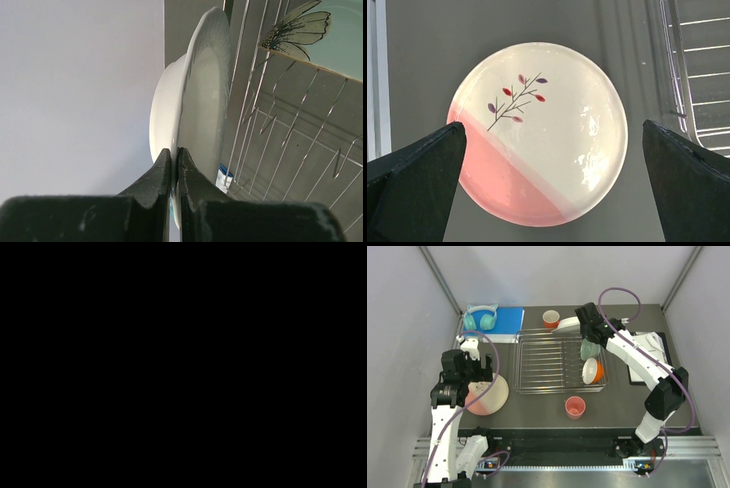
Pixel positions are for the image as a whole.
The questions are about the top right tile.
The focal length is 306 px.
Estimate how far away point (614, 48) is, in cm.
36.2
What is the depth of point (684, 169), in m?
0.100
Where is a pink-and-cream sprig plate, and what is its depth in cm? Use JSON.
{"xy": [539, 131], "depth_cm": 35.6}
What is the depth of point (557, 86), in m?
0.357
